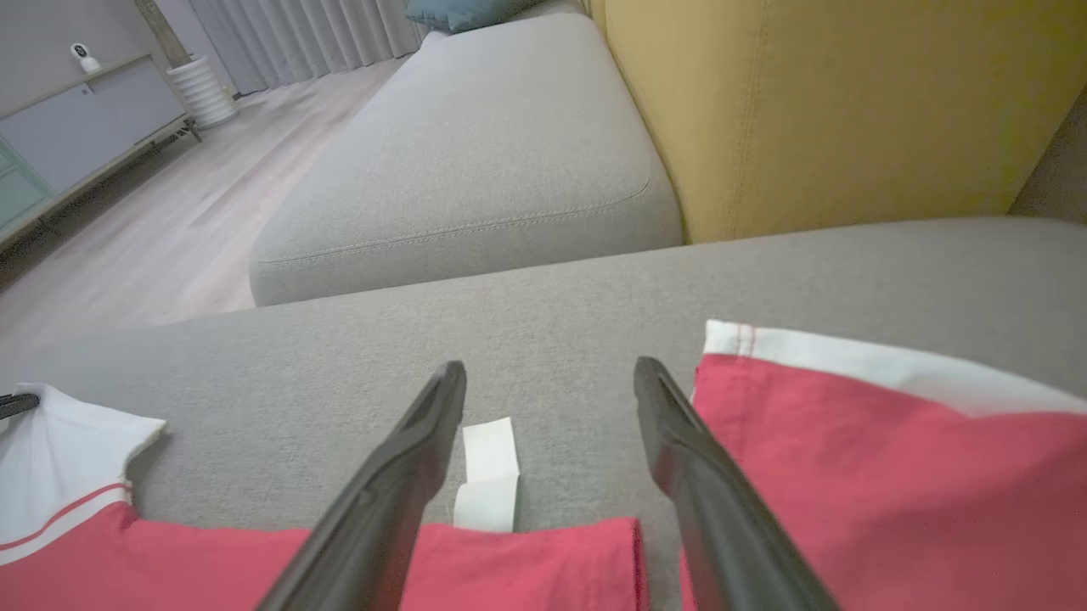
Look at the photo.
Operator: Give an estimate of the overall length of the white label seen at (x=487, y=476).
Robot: close to 5.4 cm
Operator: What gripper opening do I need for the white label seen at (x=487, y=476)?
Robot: About 2.6 cm across.
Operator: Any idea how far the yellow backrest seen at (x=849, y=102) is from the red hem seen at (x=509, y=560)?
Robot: Just about 39.7 cm.
